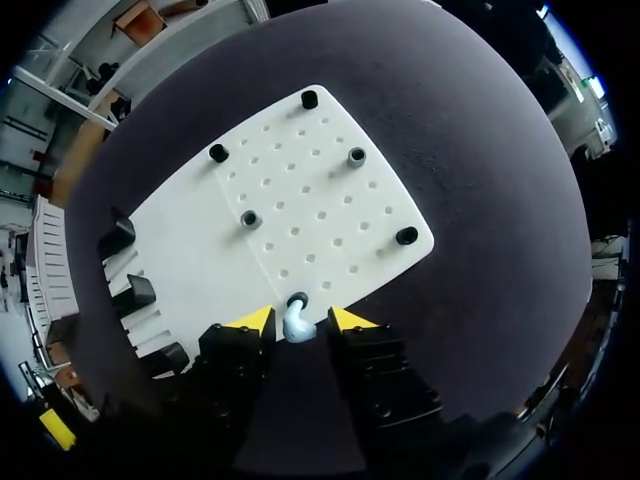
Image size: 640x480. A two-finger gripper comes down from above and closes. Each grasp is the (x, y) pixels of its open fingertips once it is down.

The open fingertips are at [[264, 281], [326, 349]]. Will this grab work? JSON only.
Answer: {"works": true}

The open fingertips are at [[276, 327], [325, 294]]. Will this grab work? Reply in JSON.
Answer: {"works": true}

